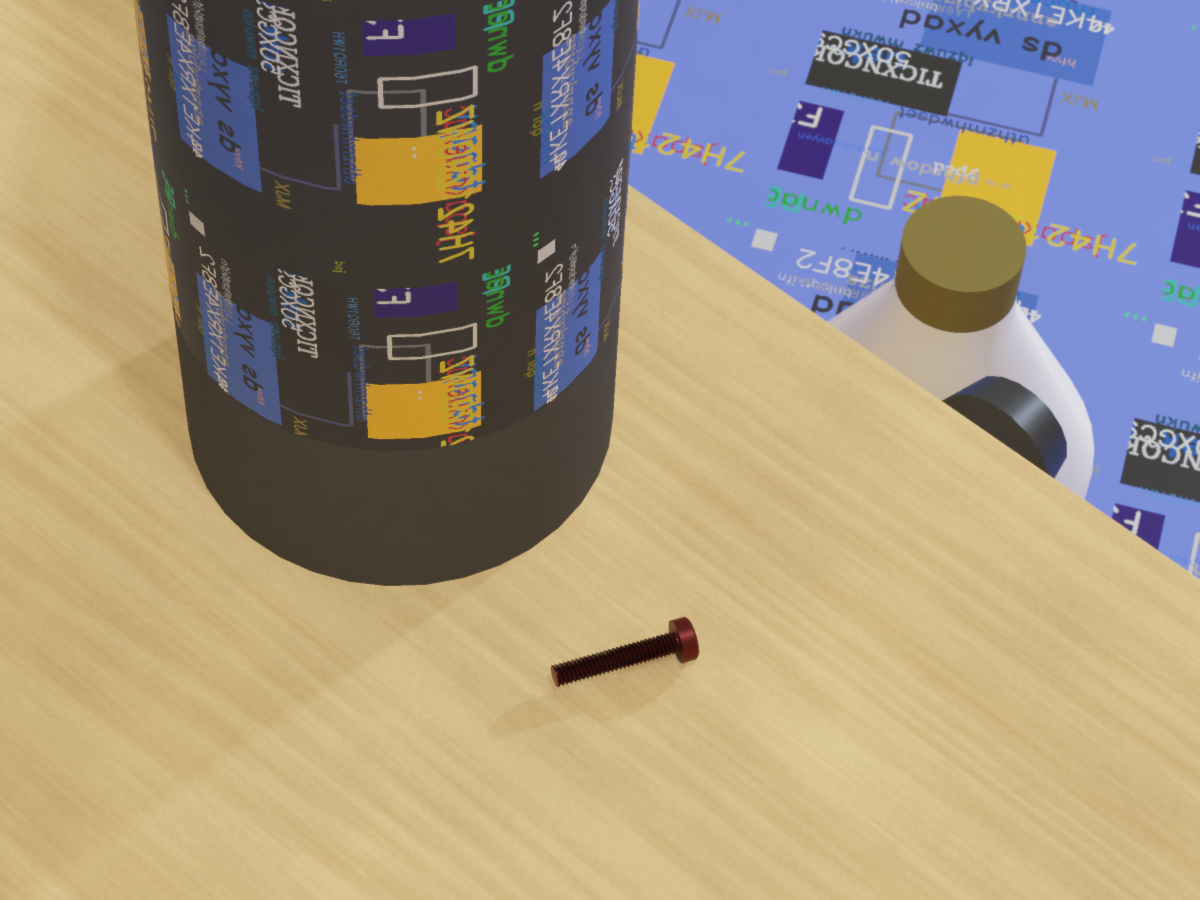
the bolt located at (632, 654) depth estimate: 52.1 centimeters
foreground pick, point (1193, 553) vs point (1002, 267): point (1002, 267)
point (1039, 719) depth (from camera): 52.2 centimeters
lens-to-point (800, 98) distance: 118.9 centimeters
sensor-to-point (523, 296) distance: 47.9 centimeters
